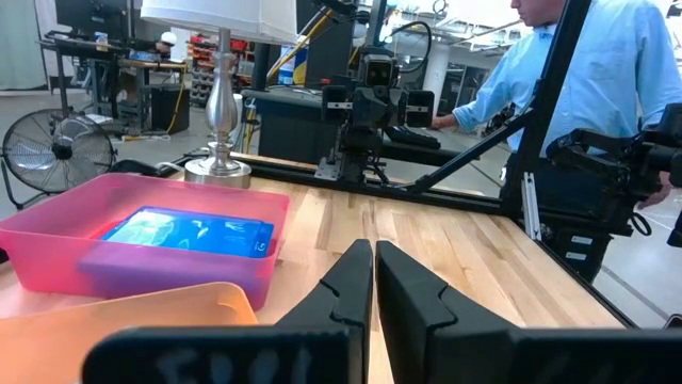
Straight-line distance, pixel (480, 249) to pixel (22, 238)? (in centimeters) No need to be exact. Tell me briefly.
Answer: The real-world distance between pixel (480, 249) and pixel (22, 238) is approximately 57 centimetres.
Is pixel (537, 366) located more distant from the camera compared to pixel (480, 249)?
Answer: No.
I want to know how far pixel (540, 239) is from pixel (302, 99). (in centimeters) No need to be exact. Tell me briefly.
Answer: Between pixel (540, 239) and pixel (302, 99), the distance is 76 centimetres.
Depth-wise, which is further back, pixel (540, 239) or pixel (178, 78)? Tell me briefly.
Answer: Of pixel (540, 239) and pixel (178, 78), the more distant from the viewpoint is pixel (178, 78).
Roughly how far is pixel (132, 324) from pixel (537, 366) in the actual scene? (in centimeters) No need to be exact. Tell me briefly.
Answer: The distance from pixel (132, 324) to pixel (537, 366) is 28 centimetres.
